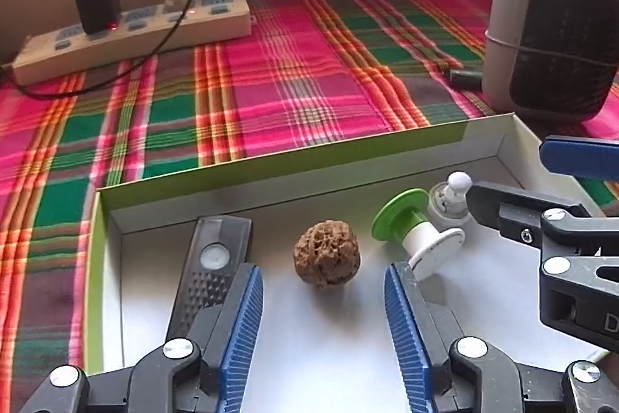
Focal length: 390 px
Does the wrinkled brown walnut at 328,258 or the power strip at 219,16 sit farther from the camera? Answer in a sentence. The power strip is deeper.
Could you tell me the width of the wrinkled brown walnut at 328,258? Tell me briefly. Around 2.7 centimetres across.
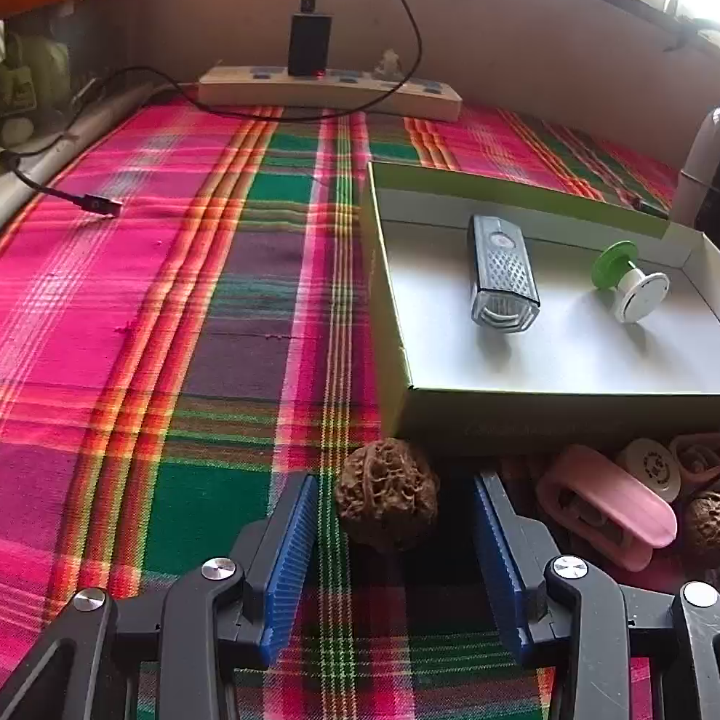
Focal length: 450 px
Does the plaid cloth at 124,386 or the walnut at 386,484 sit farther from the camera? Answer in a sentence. The plaid cloth is deeper.
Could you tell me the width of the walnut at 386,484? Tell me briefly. Around 2.7 centimetres across.
